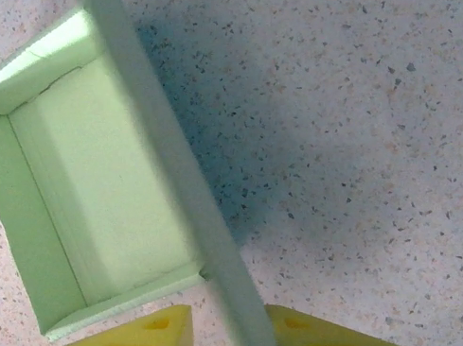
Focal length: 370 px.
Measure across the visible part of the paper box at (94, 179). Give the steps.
Actual size ≈ 14.7 cm
Opposite edges: (39, 37), (143, 302)
Size in pixels = √((143 − 39)² + (302 − 37)²) = 285 px
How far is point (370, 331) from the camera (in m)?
0.195
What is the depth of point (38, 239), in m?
0.226
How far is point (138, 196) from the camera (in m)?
0.226
